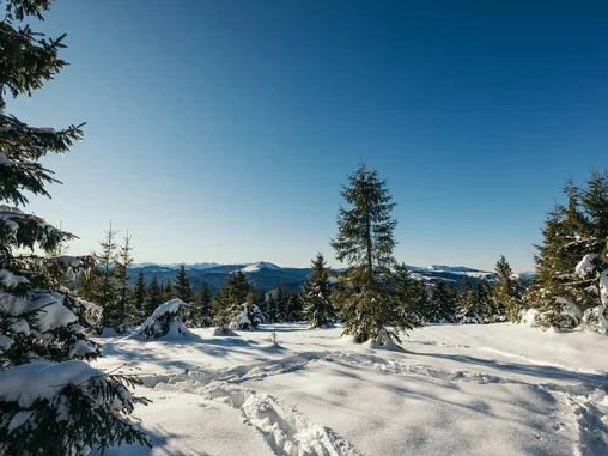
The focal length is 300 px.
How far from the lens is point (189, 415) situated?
5641 mm

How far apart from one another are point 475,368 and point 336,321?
34.7 meters

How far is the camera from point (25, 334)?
13.2ft

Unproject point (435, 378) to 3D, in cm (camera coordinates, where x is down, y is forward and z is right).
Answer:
(426, 857, 368)

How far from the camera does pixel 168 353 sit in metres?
11.8

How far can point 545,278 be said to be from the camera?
18.0 meters

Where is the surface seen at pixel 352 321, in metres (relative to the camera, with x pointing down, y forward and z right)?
(4.62, 14.90, 2.37)

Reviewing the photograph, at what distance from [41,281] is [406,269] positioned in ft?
55.8

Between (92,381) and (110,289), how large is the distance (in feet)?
87.3

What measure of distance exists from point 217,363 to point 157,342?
6.31 m

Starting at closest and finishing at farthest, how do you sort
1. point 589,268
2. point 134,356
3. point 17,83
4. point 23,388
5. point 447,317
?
point 23,388 < point 17,83 < point 134,356 < point 589,268 < point 447,317

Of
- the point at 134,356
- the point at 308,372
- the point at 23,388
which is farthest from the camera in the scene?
the point at 134,356

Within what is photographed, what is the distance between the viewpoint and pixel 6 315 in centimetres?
400

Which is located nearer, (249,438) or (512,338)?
(249,438)

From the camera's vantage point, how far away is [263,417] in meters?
5.87

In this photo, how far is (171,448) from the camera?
176 inches

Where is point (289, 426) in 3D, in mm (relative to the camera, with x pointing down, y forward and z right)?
(3707, 5586, -286)

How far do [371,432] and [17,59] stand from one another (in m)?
8.30

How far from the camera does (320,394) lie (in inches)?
273

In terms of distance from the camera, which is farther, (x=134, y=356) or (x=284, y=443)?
(x=134, y=356)

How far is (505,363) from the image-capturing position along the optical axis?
455 inches

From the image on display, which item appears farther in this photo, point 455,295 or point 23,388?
point 455,295

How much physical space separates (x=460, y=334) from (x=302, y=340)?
10033mm
